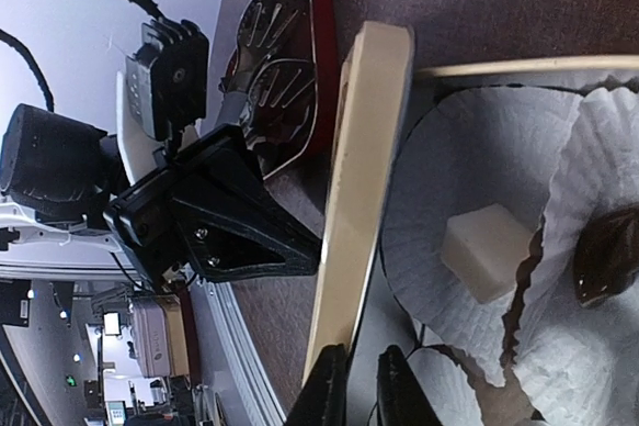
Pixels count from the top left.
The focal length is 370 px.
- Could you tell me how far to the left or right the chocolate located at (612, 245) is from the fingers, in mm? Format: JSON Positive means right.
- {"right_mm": 65}
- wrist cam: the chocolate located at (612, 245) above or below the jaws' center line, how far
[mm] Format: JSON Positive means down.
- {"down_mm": -35}
